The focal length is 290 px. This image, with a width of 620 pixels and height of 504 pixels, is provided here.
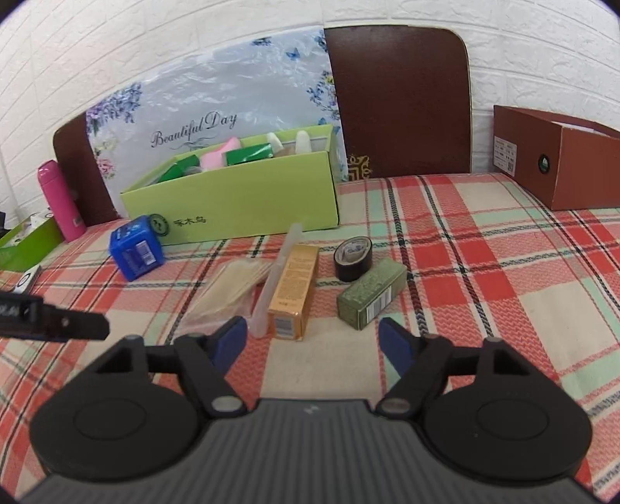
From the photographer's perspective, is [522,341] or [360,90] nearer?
[522,341]

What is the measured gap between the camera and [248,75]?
368mm

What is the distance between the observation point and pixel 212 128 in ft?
1.370

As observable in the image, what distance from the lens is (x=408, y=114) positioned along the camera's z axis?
0.381 meters

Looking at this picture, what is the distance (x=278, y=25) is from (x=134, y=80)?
283mm

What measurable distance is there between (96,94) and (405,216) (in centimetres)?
62.1

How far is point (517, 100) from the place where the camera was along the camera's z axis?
0.352m

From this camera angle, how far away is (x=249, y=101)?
1.282 feet

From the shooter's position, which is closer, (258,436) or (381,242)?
(258,436)

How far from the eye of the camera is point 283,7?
0.322 m

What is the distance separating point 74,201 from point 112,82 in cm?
31.1

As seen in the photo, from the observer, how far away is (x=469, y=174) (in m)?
0.396

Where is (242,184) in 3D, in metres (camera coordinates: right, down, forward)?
(-0.074, -0.072, 0.296)

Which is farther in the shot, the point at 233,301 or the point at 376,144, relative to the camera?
the point at 376,144

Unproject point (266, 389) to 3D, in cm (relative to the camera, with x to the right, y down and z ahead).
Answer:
(-2.9, 9.0, 17.3)

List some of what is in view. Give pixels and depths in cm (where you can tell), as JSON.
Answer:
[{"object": "plaid tablecloth", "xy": [484, 271], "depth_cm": 22.6}, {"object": "brown shoebox", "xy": [558, 163]}]

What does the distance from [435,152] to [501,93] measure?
175mm

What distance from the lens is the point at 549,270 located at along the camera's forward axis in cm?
20.3
